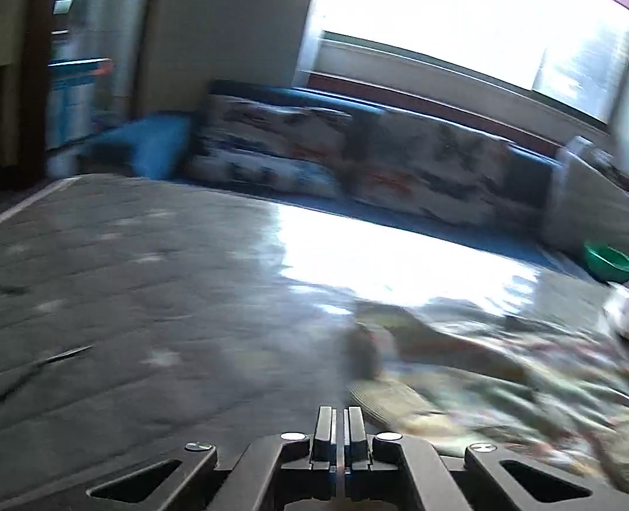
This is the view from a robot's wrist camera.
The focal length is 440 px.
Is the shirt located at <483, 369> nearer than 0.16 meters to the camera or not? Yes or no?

no

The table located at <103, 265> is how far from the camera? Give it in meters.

0.40 meters

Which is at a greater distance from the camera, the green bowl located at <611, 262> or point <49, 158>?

point <49, 158>

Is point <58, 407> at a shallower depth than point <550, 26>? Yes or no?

yes

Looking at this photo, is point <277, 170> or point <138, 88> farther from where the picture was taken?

point <138, 88>

